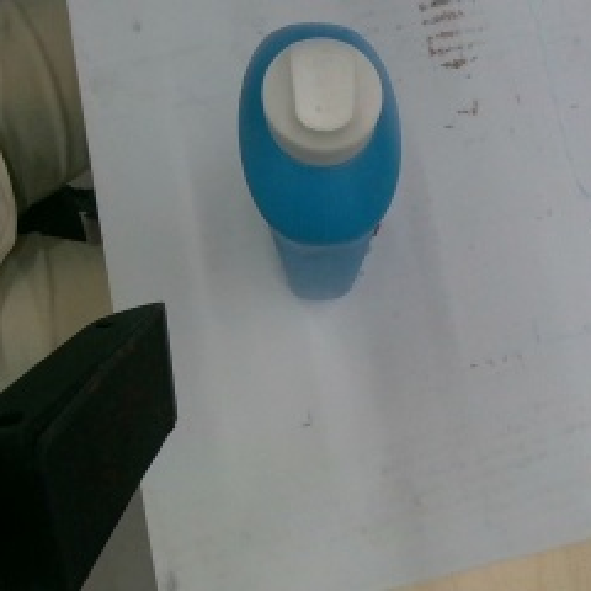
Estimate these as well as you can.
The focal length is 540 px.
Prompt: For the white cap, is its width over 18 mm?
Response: Yes

